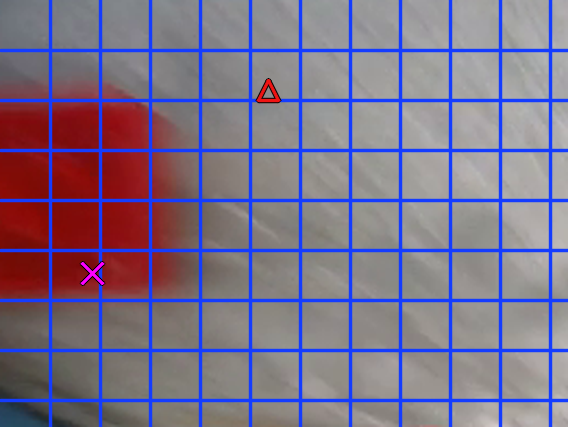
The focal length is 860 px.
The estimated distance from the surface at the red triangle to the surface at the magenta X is 0.046 metres.
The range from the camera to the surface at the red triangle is 0.160 metres.
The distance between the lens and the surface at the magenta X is 0.144 metres.
